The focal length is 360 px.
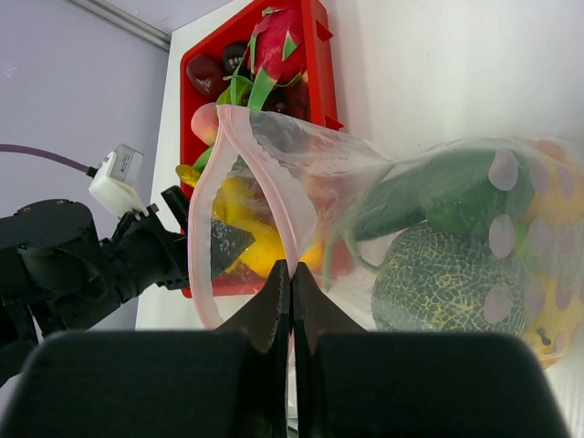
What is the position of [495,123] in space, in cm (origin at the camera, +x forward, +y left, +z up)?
(38.1, -21.6, 10.7)

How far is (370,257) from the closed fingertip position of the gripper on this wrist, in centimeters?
13.8

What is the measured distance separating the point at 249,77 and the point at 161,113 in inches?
14.91

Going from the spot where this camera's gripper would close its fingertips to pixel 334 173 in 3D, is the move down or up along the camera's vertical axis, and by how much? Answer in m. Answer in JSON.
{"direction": "up", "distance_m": 0.051}

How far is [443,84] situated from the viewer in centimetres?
42.1

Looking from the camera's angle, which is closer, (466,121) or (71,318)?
(71,318)

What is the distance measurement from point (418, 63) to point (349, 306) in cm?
33.4

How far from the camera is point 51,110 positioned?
0.69 metres

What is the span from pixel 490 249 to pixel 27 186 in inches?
30.46

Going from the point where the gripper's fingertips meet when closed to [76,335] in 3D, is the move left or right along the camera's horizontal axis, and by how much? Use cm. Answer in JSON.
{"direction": "left", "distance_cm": 2.0}

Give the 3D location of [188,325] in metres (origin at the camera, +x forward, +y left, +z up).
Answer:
(0.679, 0.204, -0.195)

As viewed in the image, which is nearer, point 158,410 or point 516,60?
point 158,410

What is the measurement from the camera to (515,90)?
0.37 meters

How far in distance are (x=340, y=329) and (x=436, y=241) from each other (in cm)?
20.2

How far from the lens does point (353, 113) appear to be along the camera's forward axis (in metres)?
0.50

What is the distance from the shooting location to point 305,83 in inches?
20.36

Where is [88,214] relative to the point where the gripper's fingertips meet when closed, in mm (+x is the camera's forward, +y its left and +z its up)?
(125, 159, 26)

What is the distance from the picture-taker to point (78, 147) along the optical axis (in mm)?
734

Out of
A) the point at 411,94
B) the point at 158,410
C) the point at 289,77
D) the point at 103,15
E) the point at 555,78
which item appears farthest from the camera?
the point at 103,15

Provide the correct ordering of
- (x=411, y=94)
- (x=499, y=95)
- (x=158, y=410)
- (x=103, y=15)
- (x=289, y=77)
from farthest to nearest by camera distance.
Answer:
(x=103, y=15) > (x=289, y=77) > (x=411, y=94) > (x=499, y=95) > (x=158, y=410)

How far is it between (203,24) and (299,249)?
0.78 meters

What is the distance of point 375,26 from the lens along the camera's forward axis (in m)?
0.49

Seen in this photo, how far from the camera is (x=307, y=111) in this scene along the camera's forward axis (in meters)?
0.52

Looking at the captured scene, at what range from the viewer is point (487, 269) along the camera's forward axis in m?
0.25

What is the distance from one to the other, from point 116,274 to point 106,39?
68.2 centimetres

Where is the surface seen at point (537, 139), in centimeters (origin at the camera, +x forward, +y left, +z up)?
(35.5, -24.2, 8.4)

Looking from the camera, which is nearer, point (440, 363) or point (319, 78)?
point (440, 363)
